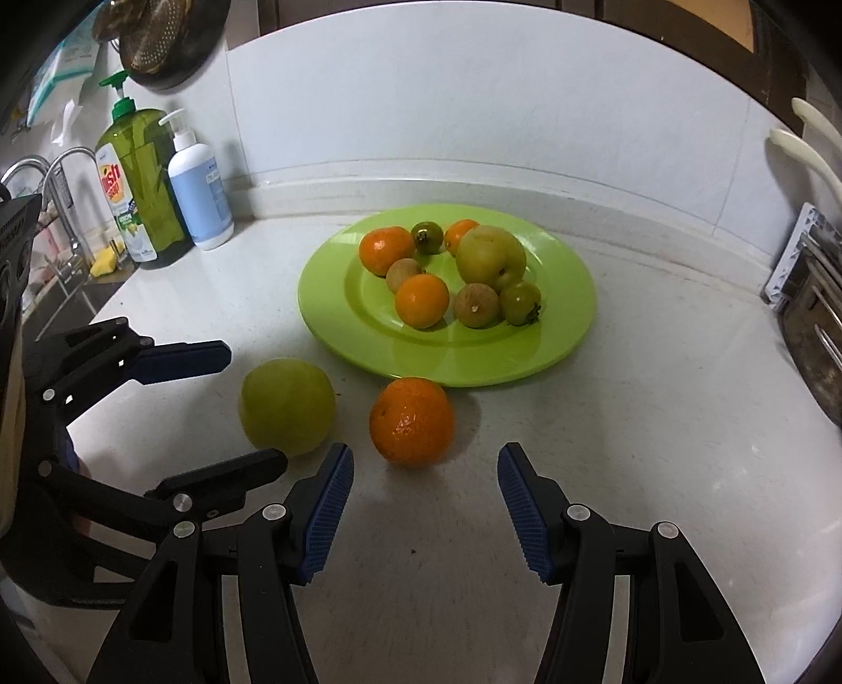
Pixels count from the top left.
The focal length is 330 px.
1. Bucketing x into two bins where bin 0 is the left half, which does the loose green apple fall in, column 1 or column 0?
column 0
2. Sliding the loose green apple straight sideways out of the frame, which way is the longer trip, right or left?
right
